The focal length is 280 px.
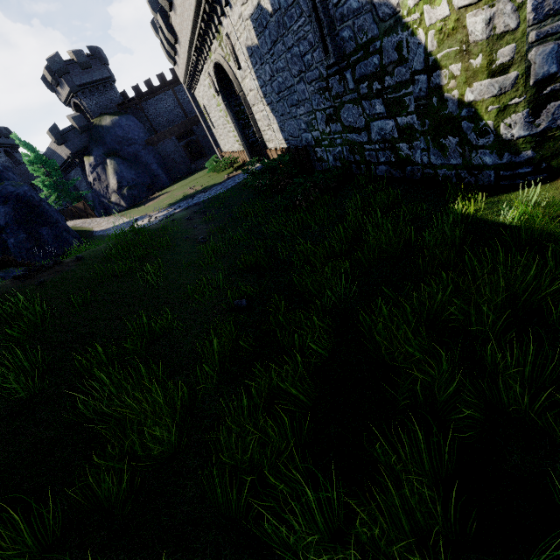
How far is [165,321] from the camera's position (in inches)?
206

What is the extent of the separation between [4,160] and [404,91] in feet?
193

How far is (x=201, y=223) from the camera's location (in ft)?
41.1

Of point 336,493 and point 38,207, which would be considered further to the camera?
point 38,207

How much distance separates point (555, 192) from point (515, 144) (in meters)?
1.11

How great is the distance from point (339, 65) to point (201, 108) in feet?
89.5

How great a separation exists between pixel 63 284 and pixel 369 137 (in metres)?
9.27

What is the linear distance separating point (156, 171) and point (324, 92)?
3356cm

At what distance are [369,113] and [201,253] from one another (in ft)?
21.1

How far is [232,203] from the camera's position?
14.3m

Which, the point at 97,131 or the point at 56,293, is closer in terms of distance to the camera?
the point at 56,293

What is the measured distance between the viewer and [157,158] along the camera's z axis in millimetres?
37000

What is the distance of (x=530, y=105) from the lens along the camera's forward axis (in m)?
4.77

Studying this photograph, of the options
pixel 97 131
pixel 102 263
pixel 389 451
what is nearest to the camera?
pixel 389 451

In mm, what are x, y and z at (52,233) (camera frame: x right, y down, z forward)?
(-17350, -3563, 21312)

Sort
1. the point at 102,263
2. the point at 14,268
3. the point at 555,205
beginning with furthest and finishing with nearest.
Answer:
the point at 14,268
the point at 102,263
the point at 555,205

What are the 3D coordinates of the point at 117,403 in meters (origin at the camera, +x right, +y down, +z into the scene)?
(-2.05, 1.56, 3.53)

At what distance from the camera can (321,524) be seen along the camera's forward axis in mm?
2264

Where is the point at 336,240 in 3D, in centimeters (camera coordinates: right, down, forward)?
(135, -95, 669)

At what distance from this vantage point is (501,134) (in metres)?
5.24

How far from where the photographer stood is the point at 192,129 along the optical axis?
133ft

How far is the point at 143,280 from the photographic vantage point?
288 inches

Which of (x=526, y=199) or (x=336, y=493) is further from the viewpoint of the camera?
(x=526, y=199)
